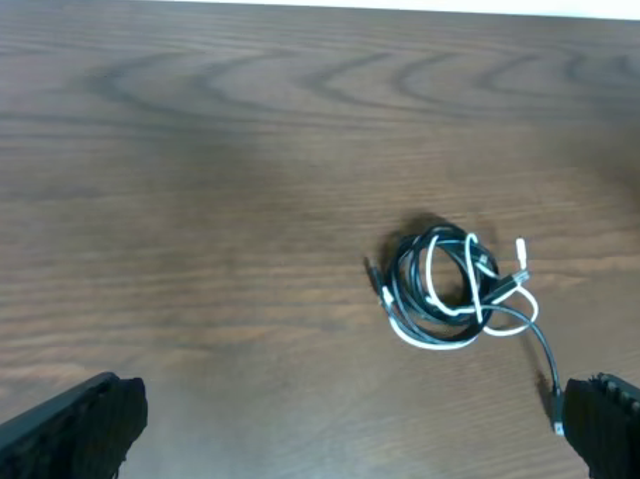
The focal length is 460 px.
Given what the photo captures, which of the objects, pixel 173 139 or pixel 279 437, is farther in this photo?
pixel 173 139

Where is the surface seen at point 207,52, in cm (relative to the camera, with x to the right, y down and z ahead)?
(-10.8, -18.2, 45.3)

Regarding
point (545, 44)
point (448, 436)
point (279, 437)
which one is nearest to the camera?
point (279, 437)

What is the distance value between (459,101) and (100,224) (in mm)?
376

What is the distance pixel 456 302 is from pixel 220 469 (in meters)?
0.237

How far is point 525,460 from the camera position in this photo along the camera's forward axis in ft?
1.224

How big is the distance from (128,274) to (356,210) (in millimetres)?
199

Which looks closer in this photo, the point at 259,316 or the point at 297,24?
the point at 259,316

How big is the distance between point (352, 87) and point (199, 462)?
1.203ft

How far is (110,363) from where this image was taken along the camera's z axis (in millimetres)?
343

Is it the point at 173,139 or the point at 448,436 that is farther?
the point at 173,139

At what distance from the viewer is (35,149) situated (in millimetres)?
389

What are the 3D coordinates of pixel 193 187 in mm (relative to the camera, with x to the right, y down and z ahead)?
(-107, -45, 402)

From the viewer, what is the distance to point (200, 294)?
1.222 feet

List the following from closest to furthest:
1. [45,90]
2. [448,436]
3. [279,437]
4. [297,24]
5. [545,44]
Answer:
[279,437], [448,436], [45,90], [297,24], [545,44]

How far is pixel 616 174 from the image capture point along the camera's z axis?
50.5cm

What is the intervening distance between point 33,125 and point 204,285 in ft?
0.643

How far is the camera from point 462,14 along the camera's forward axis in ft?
1.784

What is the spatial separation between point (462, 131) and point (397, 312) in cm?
21.8

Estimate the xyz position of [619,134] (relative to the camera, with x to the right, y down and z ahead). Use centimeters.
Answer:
(36.8, -13.0, 52.9)

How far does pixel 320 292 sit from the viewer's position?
1.282ft

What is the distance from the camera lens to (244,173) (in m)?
0.416

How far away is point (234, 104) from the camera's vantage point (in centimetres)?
43.8
